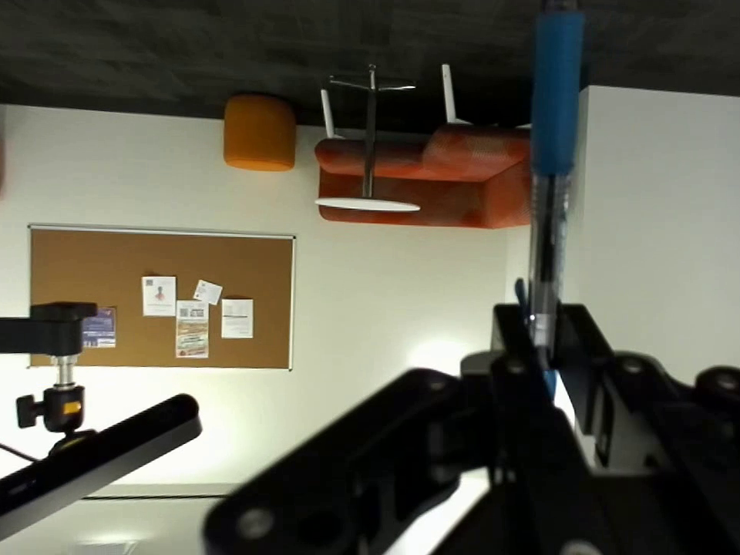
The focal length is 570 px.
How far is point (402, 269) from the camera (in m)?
5.077
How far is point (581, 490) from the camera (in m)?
0.081
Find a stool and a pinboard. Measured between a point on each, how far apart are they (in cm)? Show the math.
Stool: at (260, 133), depth ≈ 433.9 cm
Pinboard: at (116, 266), depth ≈ 476.7 cm
Gap in the image plane ≈ 168.0 cm
Depth gap = 476.7 - 433.9 = 42.8 cm
Distance = √(gap in the image plane² + depth gap²) = √(168.0² + 42.8²) = 173.4 cm
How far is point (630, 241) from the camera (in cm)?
365.3
